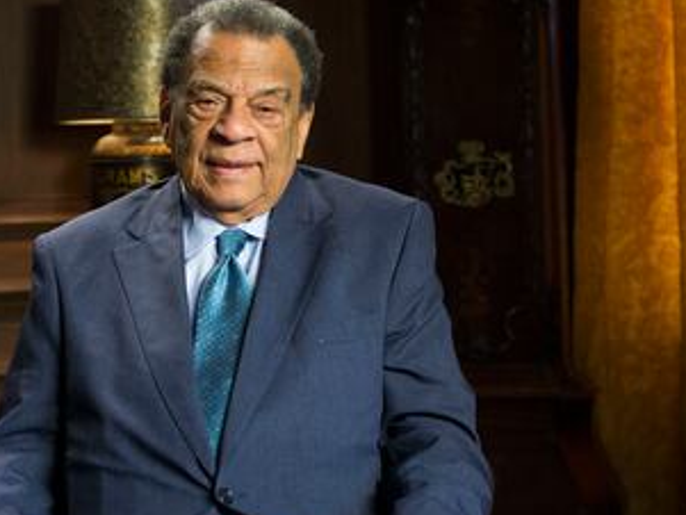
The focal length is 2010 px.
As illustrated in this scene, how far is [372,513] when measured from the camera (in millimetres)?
2392

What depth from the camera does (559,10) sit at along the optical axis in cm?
491

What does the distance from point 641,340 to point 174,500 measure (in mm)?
2598

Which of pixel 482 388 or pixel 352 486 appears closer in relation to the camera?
pixel 352 486

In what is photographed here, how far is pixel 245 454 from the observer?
2.34 m

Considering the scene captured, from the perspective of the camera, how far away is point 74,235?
8.34ft

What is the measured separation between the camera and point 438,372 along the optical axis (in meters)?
2.45

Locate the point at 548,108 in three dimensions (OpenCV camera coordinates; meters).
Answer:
(0.44, -0.32, 4.38)

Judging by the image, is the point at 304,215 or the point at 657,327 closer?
the point at 304,215

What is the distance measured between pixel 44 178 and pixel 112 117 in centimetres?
54

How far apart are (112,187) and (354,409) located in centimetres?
166

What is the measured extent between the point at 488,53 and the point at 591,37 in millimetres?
535

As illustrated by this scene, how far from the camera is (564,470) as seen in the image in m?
4.33

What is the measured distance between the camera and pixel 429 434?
7.85 feet

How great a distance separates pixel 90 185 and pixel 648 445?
1.50 meters

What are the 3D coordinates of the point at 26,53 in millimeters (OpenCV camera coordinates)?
(-701, -452, 4429)

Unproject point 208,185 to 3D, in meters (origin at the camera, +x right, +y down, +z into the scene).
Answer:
(-0.17, -0.09, 2.50)

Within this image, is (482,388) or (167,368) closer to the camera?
(167,368)

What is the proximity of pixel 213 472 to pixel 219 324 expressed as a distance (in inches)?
8.2

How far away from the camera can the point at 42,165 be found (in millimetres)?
4441

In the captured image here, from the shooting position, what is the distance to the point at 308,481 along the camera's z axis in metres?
2.36
